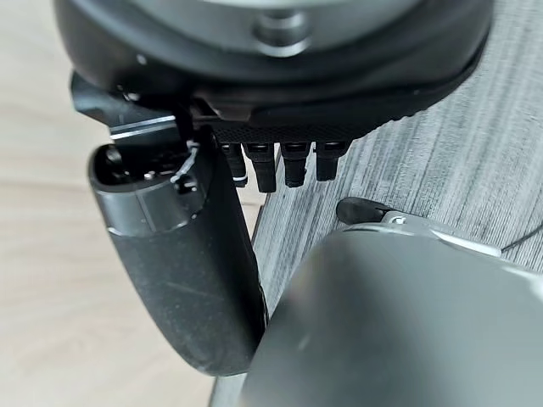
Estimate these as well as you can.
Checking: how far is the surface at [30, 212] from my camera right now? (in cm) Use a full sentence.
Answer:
The surface at [30, 212] sits 24.1 centimetres from the camera.
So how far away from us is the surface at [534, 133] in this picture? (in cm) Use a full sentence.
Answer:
In camera coordinates, the surface at [534, 133] has a depth of 46.8 centimetres.
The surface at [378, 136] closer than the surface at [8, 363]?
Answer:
No.
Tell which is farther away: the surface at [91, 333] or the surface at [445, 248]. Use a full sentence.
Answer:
Measured from the camera, the farther of the surface at [91, 333] and the surface at [445, 248] is the surface at [91, 333].
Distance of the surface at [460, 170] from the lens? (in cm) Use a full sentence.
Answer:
Measured from the camera, the surface at [460, 170] is 51.0 centimetres away.
